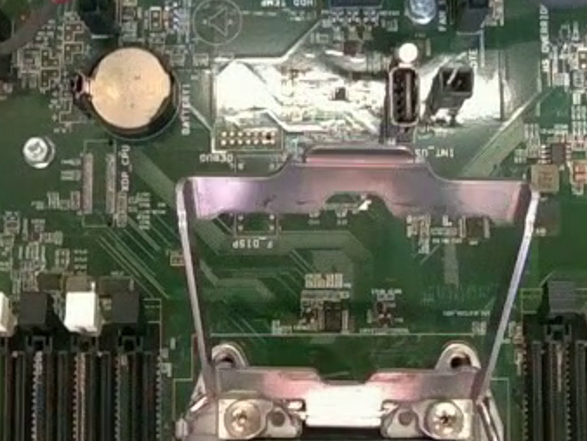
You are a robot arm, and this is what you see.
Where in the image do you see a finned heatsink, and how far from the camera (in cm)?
I can't tell, because I don't see any finned heatsink.
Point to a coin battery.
(127,89)
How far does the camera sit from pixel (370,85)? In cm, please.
Around 17.2 centimeters
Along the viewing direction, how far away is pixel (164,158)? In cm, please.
Around 17.1 centimeters
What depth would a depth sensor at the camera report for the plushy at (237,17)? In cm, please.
I can't tell, because I don't see any plushy.
